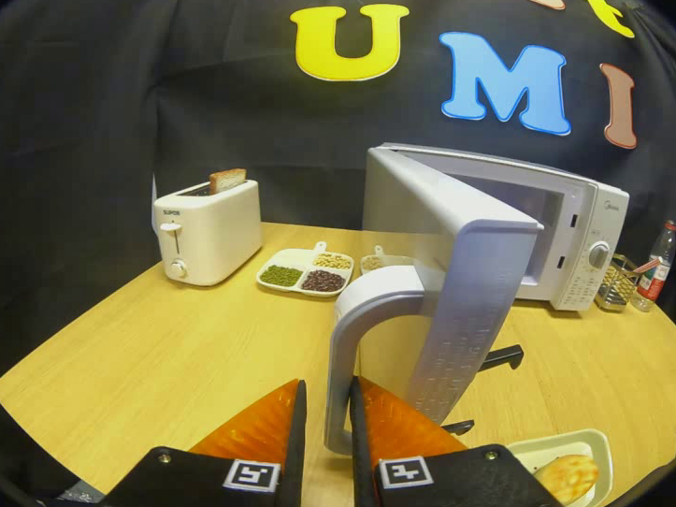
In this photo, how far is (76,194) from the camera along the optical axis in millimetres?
561

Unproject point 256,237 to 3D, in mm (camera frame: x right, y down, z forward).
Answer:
(-171, -40, 628)

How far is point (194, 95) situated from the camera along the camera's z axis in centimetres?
73.1

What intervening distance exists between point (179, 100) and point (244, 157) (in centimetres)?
32.5

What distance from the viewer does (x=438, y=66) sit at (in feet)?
1.985

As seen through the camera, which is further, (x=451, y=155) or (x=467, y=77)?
(x=467, y=77)

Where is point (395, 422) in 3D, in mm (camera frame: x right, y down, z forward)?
(22, 73, 98)

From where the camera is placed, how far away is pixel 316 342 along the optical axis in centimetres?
37.2

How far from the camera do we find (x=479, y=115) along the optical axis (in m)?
0.638

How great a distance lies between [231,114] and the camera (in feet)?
2.461

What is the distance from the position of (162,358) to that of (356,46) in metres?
0.872

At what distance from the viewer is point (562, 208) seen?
36.9cm

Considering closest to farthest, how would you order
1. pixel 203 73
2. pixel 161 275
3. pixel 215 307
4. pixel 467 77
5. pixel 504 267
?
pixel 504 267
pixel 215 307
pixel 161 275
pixel 467 77
pixel 203 73

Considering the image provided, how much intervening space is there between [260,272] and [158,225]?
0.669 feet

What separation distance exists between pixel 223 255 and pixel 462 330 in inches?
18.44

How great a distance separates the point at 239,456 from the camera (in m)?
0.073

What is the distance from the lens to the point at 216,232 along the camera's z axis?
472mm

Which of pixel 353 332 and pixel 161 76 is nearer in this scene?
pixel 353 332

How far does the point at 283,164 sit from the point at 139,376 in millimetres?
683

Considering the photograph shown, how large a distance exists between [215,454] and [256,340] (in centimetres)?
31.2

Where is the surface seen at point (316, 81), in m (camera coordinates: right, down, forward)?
(-0.051, -0.515, 0.682)

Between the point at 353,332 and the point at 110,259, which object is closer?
the point at 353,332

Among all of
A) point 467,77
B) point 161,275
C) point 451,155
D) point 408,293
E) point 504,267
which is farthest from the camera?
point 467,77
